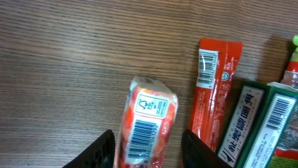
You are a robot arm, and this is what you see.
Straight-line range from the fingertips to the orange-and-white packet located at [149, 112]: 0.021 m.
